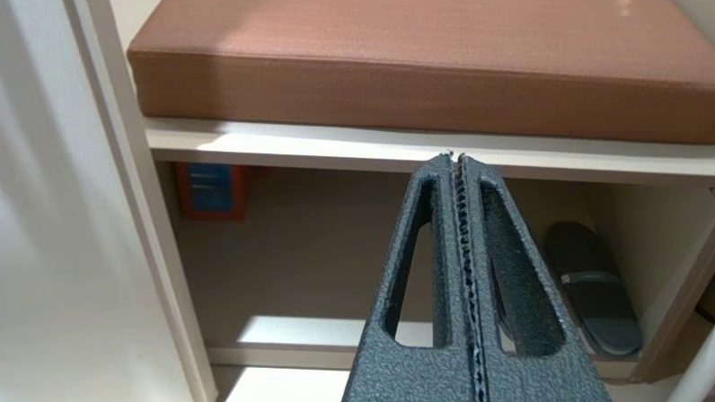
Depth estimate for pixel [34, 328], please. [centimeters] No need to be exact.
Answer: ~69 cm.
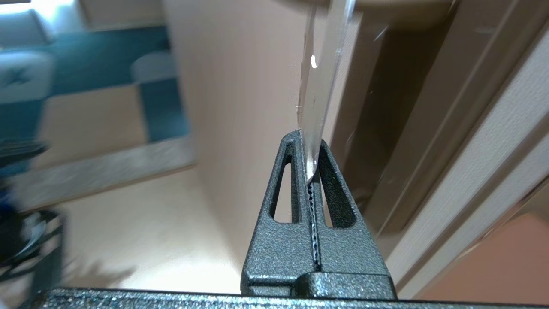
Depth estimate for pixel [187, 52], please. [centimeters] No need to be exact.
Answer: ~71 cm.
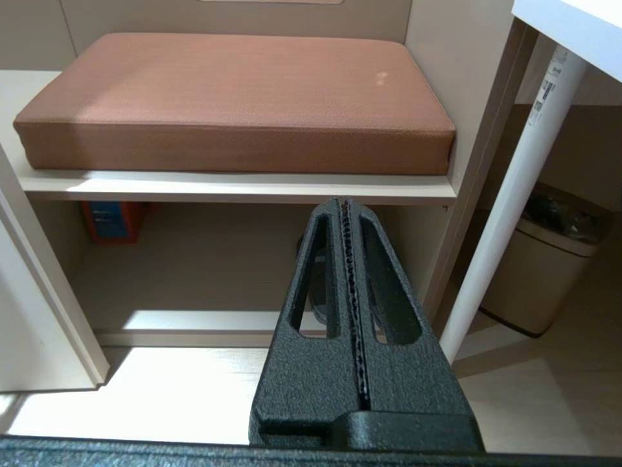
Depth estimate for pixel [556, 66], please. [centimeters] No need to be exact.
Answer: ~46 cm.
